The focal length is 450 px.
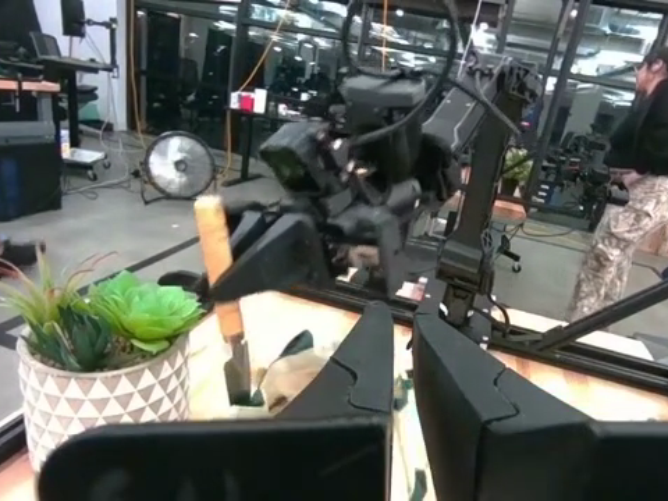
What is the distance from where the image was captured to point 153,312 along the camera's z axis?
1.290ft

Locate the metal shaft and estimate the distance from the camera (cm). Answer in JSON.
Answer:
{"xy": [237, 365], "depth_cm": 32.0}

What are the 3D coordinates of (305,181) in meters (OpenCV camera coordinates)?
(-0.020, -0.050, 0.335)

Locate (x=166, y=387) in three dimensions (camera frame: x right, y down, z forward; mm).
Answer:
(-140, 116, 391)

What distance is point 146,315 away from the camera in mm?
386

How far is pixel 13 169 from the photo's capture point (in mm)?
3035

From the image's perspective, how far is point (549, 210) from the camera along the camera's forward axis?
1993mm

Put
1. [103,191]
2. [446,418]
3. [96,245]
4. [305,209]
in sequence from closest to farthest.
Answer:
[446,418], [305,209], [96,245], [103,191]

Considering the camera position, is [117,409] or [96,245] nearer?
[117,409]

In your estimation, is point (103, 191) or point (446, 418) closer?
point (446, 418)

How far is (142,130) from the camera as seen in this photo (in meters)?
5.06

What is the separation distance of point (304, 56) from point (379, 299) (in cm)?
440.6

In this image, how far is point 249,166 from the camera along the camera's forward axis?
16.156 feet

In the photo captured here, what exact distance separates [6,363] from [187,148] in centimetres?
234.5

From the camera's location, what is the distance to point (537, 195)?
207.6cm

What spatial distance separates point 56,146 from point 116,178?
0.78m

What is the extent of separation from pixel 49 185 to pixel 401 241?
366.9cm

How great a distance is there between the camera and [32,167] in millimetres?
3175
